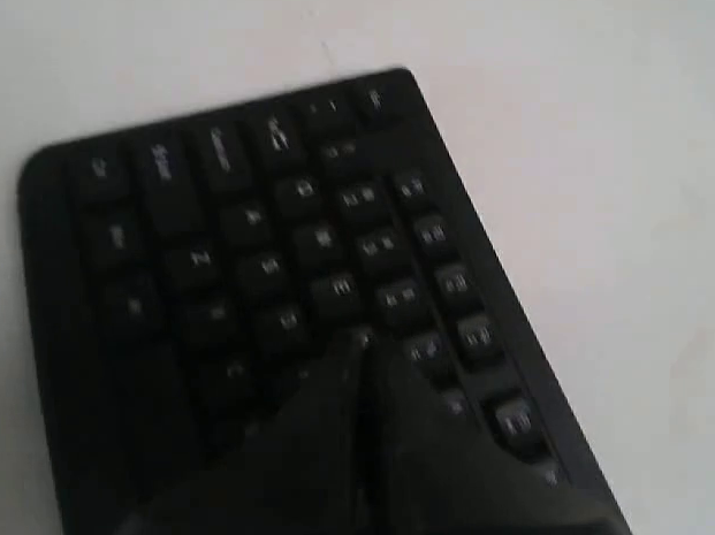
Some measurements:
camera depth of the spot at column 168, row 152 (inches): 7
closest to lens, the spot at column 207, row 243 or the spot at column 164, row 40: spot at column 207, row 243
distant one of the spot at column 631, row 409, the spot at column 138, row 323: spot at column 631, row 409
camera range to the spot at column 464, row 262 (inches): 7
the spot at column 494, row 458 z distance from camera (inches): 3
